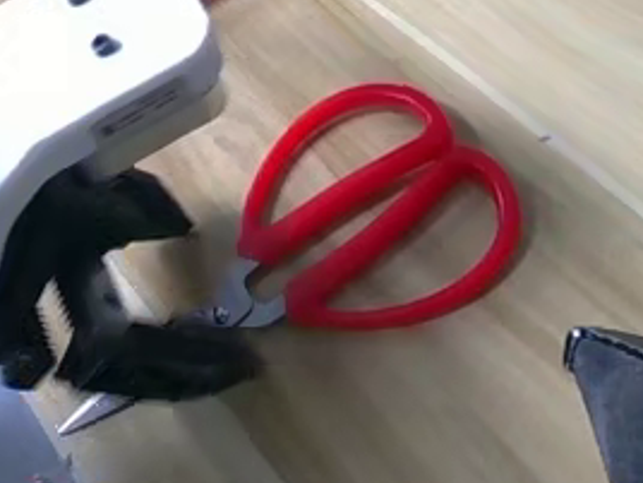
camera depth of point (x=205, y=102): 220mm.
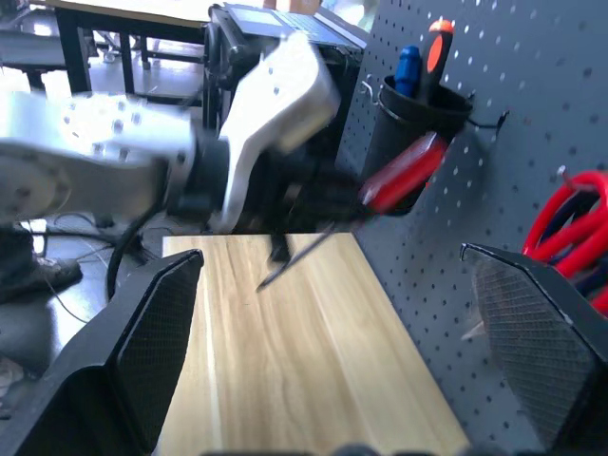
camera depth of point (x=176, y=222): 208mm.
